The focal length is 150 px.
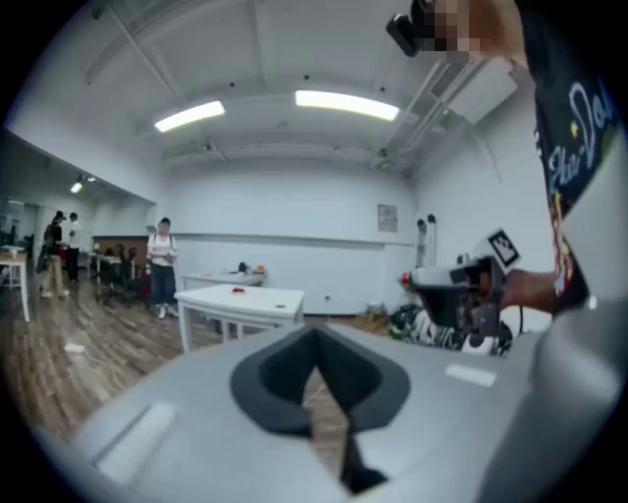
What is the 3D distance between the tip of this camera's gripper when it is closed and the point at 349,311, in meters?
2.818

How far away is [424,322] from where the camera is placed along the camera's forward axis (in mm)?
1513

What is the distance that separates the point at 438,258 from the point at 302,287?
2.410m

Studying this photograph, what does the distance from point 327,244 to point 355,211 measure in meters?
0.805

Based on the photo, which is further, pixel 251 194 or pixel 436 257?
pixel 251 194

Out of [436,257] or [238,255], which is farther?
[238,255]

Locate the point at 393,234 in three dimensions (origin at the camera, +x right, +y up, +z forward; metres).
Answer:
(1.508, 0.315, 2.644)

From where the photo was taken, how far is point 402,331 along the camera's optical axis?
166.9cm

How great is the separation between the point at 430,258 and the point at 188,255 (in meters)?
4.647

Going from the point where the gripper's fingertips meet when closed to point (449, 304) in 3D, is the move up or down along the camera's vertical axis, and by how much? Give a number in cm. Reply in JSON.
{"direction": "down", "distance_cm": 2.5}

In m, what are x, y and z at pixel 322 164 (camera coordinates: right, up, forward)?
(0.136, 1.707, 2.690)

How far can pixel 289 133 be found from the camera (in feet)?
7.254

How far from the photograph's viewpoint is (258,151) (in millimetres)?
2493

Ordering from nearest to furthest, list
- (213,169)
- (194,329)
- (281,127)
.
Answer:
(194,329) < (281,127) < (213,169)

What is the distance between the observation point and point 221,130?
1971mm

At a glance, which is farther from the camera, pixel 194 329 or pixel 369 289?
pixel 369 289

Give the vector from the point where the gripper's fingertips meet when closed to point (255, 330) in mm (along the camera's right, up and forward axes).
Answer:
(-827, -1042, 1693)

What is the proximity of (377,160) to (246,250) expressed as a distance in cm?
298.5

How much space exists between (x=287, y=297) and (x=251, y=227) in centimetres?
195.6

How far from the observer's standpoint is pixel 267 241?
2.673 meters

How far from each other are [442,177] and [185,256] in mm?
5117

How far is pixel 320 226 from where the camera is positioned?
8.546 feet

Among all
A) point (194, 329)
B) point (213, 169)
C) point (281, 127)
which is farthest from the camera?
point (213, 169)

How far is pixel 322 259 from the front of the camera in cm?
266.6

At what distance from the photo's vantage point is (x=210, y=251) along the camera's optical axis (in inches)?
103.51

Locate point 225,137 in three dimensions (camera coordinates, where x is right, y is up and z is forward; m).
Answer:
(-1.717, 2.165, 2.147)

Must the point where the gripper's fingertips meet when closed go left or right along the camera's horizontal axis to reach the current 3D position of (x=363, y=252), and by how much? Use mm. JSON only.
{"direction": "right", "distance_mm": 892}
